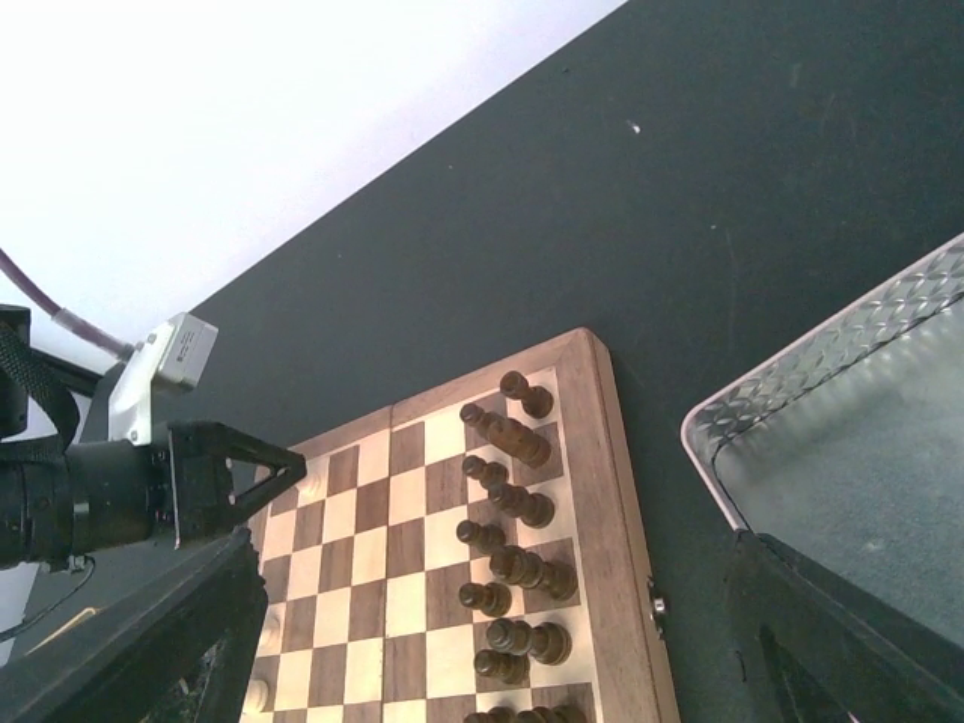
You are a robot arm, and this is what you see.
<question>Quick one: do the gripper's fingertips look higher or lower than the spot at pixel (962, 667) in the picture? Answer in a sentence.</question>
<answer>In the picture, the gripper's fingertips appear higher than the spot at pixel (962, 667).</answer>
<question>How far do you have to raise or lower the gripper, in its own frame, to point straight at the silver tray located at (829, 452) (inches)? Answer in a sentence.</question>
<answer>The gripper's vertical error to the silver tray located at (829, 452), expressed in its own frame, is 2.8 in down.</answer>
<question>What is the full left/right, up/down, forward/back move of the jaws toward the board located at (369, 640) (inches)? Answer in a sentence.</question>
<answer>Along the gripper's own axes, the board located at (369, 640) is offset from the fingertips by 2.5 in to the left, 8.1 in down and 5.9 in forward.</answer>
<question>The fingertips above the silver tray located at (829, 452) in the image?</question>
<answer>No.</answer>
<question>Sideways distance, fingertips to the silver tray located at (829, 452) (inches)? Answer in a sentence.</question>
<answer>Measured left/right from the fingertips, the silver tray located at (829, 452) sits 5.7 in to the right.</answer>
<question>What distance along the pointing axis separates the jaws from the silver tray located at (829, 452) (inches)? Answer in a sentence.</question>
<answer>The forward offset of the silver tray located at (829, 452) from the gripper's fingertips along the approach axis is 5.4 in.</answer>
